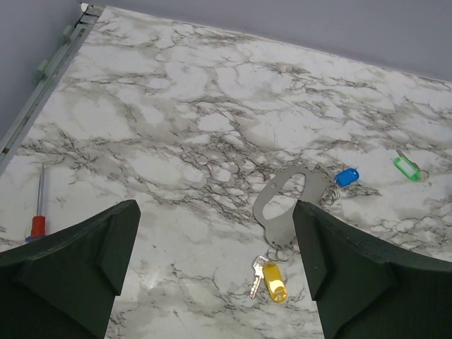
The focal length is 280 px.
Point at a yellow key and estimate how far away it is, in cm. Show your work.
Position in the image: (272, 275)
Edges: (268, 263), (281, 302)
Size in the image = sqrt((281 - 268)^2 + (302 - 263)^2) = 41 px
Physical size ≈ 4.9 cm
Distance = focal length * physical size / size in the image = 280 * 4.9 / 41 = 33.5 cm
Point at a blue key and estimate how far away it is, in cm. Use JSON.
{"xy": [347, 176], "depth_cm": 44.4}
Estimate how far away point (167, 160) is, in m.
0.41
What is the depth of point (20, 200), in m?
0.35
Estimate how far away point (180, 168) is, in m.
0.41
